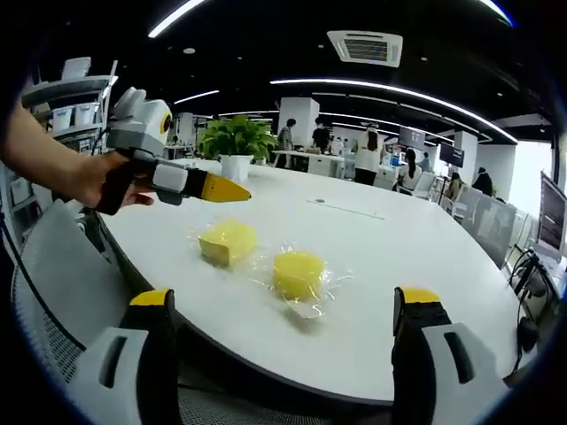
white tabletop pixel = (416, 243)
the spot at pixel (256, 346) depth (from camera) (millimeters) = 170
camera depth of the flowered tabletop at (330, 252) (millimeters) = Not found
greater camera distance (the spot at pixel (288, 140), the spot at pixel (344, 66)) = spot at pixel (288, 140)
